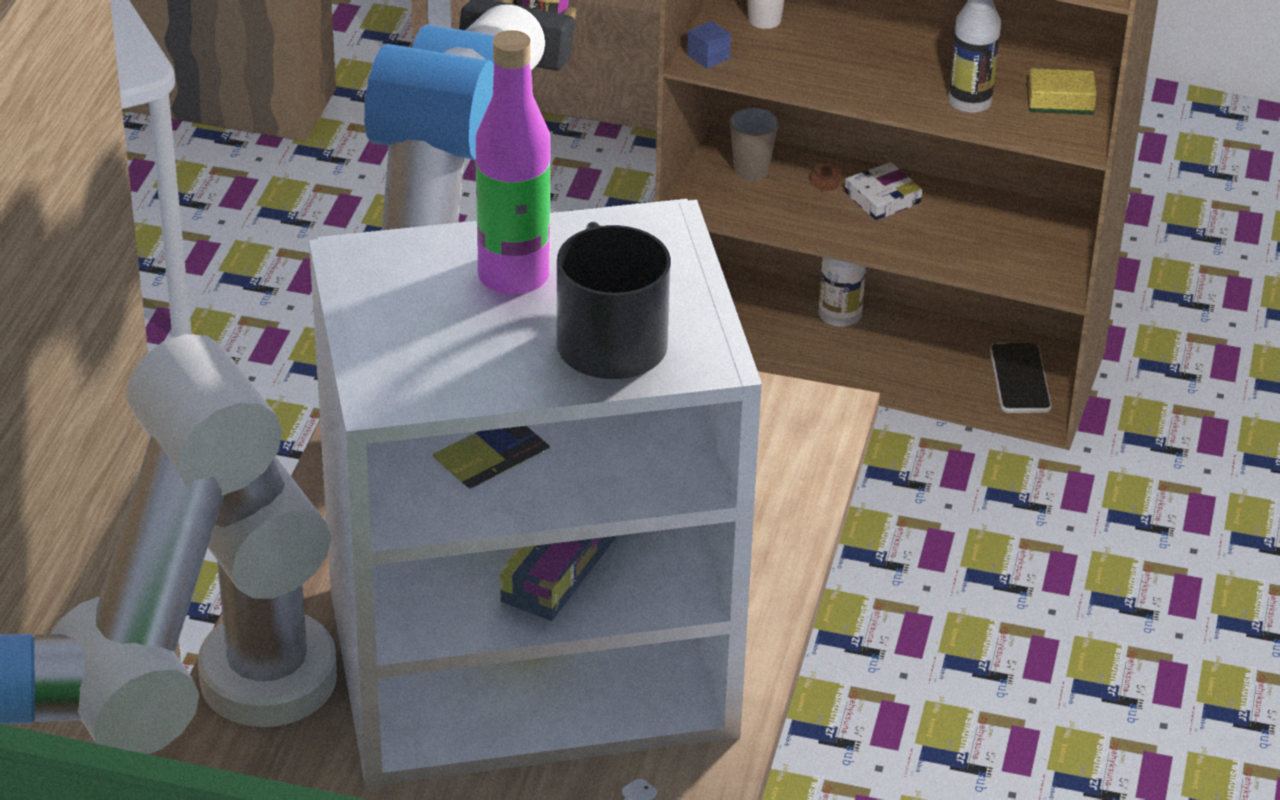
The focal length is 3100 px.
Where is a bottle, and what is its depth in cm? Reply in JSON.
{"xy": [513, 176], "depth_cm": 248.7}
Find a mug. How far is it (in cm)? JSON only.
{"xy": [612, 301], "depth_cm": 243.3}
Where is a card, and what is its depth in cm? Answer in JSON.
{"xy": [489, 453], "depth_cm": 261.1}
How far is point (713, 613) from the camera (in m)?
2.659
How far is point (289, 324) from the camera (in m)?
4.612
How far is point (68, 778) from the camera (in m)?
2.044
